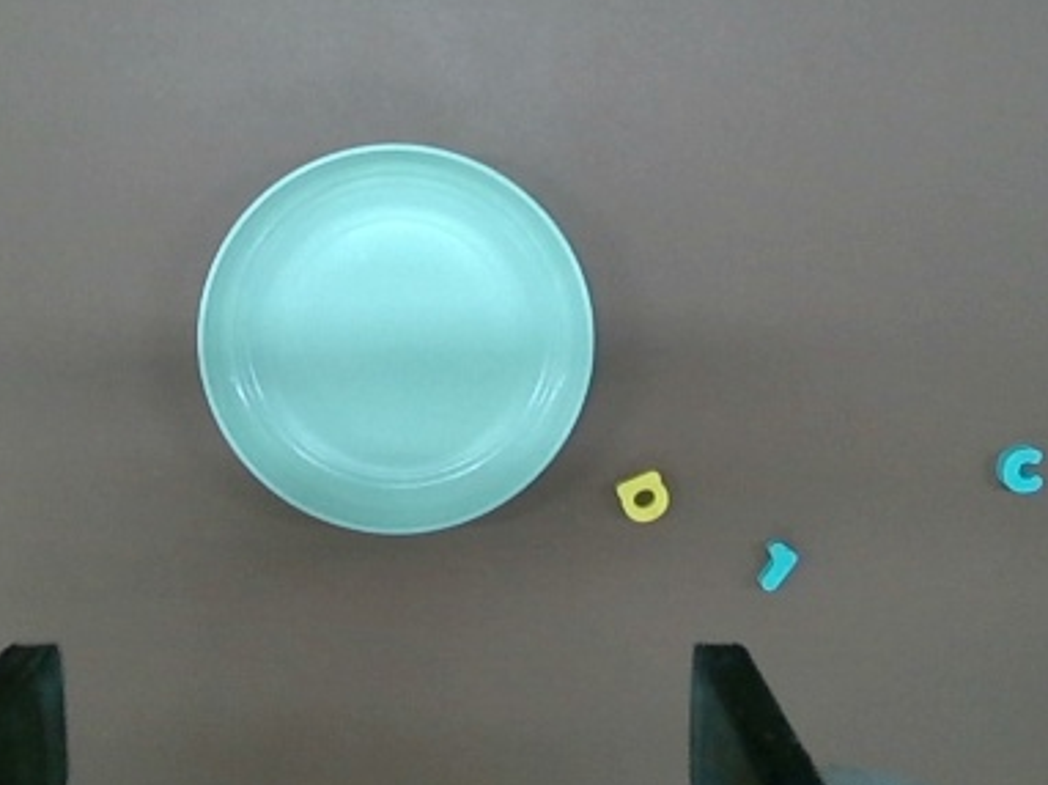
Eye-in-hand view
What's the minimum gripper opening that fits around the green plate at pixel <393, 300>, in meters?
Somewhere near 0.197m.

